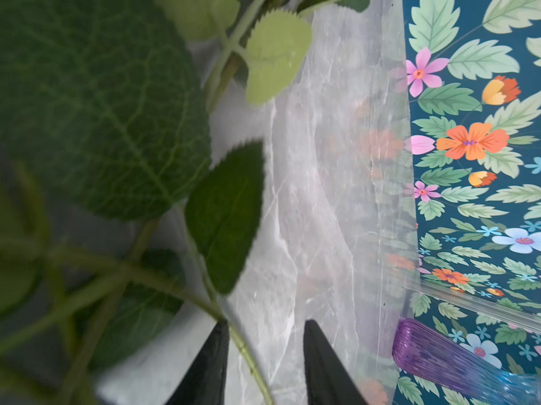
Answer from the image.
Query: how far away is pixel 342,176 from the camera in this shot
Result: 190 mm from the camera.
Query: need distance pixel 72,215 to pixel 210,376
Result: I'd say 56 mm.
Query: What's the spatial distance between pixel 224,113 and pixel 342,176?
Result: It comes to 123 mm.
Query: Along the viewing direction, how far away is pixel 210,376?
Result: Pixel 210,376 sits about 61 mm away.
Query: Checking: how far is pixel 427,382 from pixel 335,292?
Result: roughly 756 mm
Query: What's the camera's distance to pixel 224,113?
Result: 97 mm.
